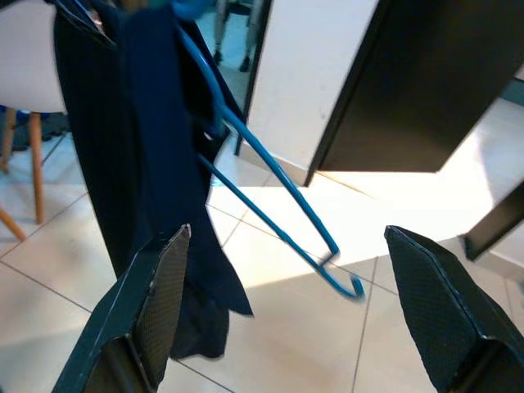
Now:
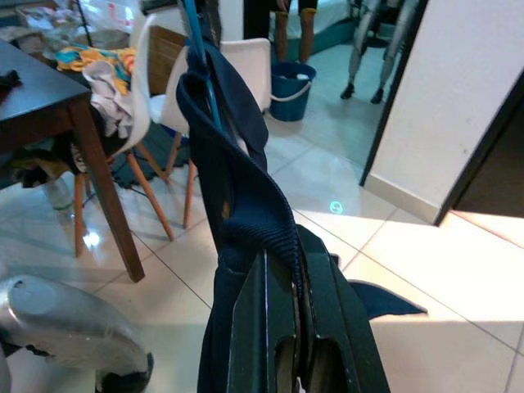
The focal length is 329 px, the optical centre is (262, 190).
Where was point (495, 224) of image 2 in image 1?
[352, 179]
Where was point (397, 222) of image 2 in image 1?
[272, 187]
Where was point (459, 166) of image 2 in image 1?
[320, 130]
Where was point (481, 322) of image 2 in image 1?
[345, 265]
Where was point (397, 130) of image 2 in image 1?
[264, 98]
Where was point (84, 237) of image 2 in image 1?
out of view
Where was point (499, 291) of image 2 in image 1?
[357, 237]
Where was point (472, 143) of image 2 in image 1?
[328, 108]
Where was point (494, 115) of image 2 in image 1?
[344, 82]
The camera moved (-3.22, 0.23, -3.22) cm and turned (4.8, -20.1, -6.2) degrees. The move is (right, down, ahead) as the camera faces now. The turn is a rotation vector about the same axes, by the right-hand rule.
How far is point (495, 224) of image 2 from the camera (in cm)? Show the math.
Same point in image 1: (352, 179)
Lens distortion: small
Corrected for the turn = (352, 179) rotated by (-4.8, 20.1, 6.2) degrees = (495, 226)
Shift in y = 226 - 224 = 2 px, too small to triangulate
Depth by eye ~ 126.4 cm
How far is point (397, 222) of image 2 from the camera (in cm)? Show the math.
Same point in image 1: (272, 187)
Lens distortion: small
Corrected for the turn = (272, 187) rotated by (-4.8, 20.1, 6.2) degrees = (393, 224)
Shift in x = 393 - 397 = -4 px, too small to triangulate
Depth by eye ~ 126.3 cm
